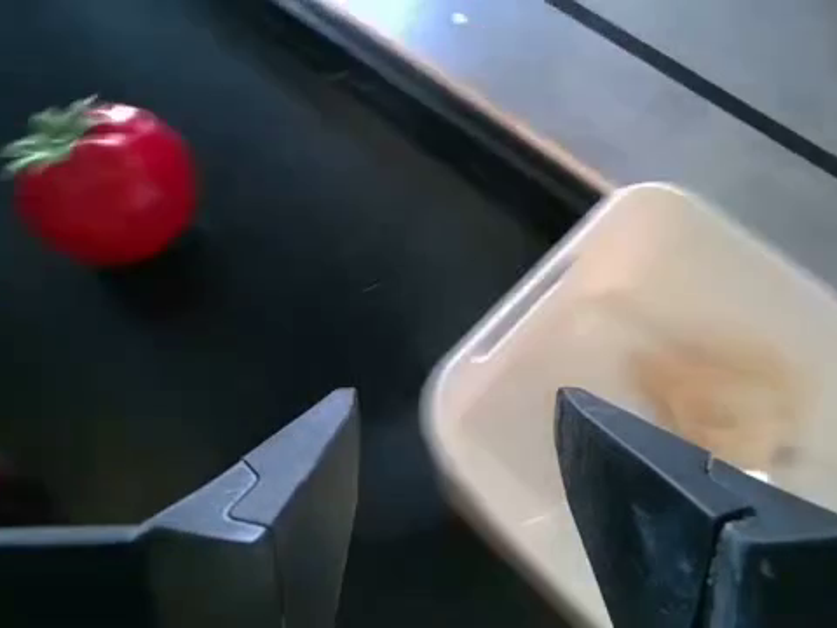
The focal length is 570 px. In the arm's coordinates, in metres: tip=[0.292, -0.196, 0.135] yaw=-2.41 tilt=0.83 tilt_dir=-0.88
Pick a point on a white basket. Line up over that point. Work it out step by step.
White basket: pixel (684, 349)
Going straight down, the gripper lands at: (423, 514)
Offset right in the picture ≈ 0.115 m
Offset up in the picture ≈ 0.069 m
Picture right, in the arm's axes = (cos(yaw), sin(yaw)) = (cos(-2.41), sin(-2.41)) = (-0.744, -0.668)
Picture up, in the arm's axes = (-sin(yaw), cos(yaw)) = (0.668, -0.744)
Move = offset right · picture right + offset up · picture up = 0.115 · (-0.744, -0.668) + 0.069 · (0.668, -0.744) = (-0.039, -0.128) m
Goal = tip + move = (0.292, -0.196) + (-0.039, -0.128) = (0.253, -0.324) m
Length of the move = √((-0.039)² + (-0.128)²) = 0.134 m
Lined up to begin with (within 0.02 m)? 0.134 ≥ 0.02, so no
